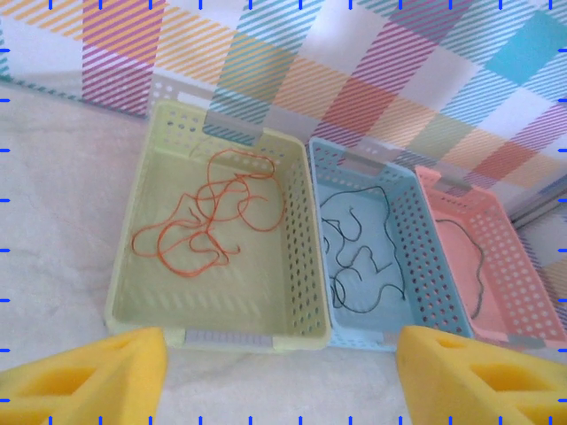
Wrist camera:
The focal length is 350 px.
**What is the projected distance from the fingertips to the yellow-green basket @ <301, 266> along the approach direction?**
284 millimeters

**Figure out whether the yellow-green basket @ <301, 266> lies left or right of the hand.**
Right

